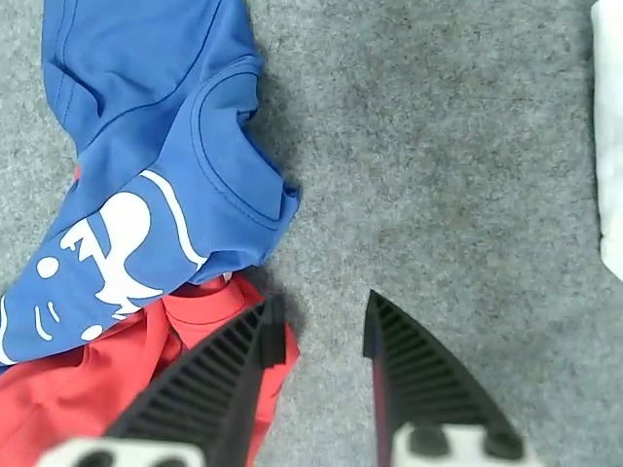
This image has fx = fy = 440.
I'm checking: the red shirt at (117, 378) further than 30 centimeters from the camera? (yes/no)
no

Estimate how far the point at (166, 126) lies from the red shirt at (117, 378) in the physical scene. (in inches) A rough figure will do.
It's about 5 inches.

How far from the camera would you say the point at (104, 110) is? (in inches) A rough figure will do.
Looks like 9 inches.

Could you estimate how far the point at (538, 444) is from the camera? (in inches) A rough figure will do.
Depth: 10 inches.

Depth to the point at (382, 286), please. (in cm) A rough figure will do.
26 centimeters or so.

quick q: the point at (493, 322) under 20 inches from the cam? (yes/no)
yes

